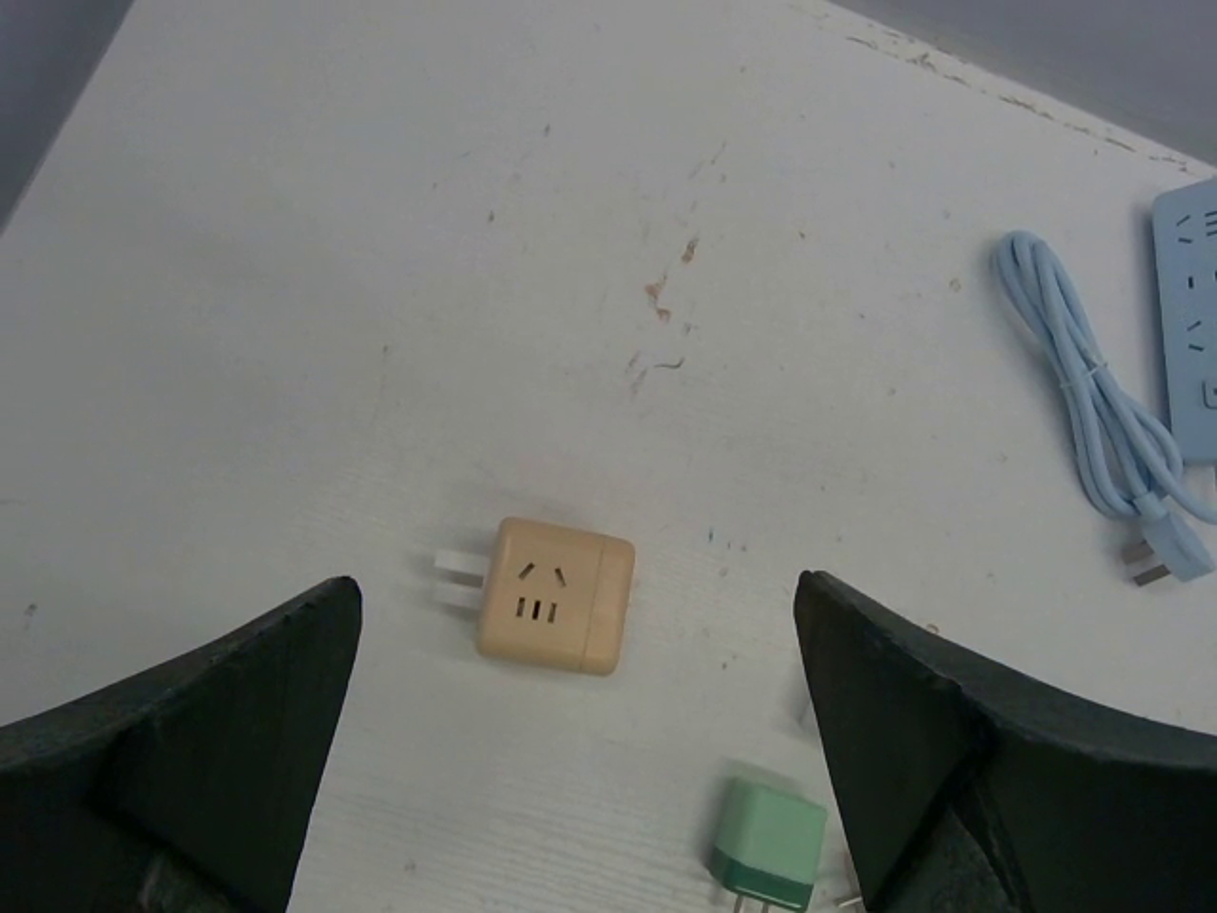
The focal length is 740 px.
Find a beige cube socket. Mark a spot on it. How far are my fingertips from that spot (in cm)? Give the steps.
Where the fingertips would meet: pixel (579, 585), depth ~ 14.8 cm
Beige cube socket: pixel (556, 603), depth ~ 29.2 cm
Ahead = object depth - fingertip depth = 29.2 - 14.8 = 14.4 cm
Right of the fingertips ~ -1.7 cm
Down from the fingertips ~ 3.1 cm
Straight-line distance = sqrt(ahead**2 + right**2 + down**2) = sqrt(14.4**2 + (-1.7)**2 + 3.1**2) = 14.8 cm
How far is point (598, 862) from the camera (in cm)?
32.9
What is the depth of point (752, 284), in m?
0.405
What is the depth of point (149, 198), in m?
0.351
